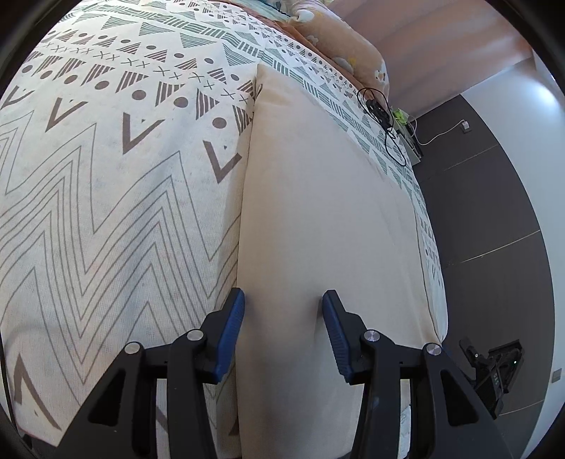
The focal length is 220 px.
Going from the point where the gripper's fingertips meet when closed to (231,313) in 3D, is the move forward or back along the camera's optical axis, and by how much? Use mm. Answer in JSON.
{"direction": "back", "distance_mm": 36}

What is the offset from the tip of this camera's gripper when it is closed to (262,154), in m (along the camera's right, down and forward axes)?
(-0.014, -0.103, 0.033)

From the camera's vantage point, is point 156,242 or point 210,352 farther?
point 156,242

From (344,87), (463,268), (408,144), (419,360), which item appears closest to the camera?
(419,360)

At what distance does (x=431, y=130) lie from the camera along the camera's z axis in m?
1.297

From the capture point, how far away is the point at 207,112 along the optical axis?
0.165 meters

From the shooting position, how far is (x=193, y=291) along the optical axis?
0.113 metres

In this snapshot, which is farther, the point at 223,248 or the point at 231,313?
the point at 223,248

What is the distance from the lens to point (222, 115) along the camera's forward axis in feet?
0.576

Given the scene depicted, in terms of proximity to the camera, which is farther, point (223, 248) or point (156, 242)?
point (223, 248)

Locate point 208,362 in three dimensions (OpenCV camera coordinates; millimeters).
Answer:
(-26, 44, 65)

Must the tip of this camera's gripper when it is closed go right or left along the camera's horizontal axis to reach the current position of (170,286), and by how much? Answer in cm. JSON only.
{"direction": "left", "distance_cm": 6.0}

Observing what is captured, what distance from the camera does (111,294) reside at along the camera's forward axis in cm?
8.2

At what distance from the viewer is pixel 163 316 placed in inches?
3.80

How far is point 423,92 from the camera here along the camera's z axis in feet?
3.780

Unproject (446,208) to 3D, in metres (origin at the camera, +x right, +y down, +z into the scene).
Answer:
(1.151, -0.213, 1.173)

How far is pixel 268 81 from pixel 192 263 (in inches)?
8.91

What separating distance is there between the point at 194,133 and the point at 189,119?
0.054ft

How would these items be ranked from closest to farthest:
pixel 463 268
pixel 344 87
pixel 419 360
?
pixel 419 360 < pixel 344 87 < pixel 463 268

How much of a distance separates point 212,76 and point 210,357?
0.260 meters

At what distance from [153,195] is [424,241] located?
0.566 metres

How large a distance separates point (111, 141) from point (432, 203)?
1680 millimetres

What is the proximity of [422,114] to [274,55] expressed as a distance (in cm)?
177.4

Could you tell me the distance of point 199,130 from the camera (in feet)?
0.505

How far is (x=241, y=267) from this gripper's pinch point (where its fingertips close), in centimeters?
3.0

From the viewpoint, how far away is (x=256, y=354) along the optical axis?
0.112 meters

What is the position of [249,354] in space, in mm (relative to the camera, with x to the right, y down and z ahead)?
(-18, 66, 111)
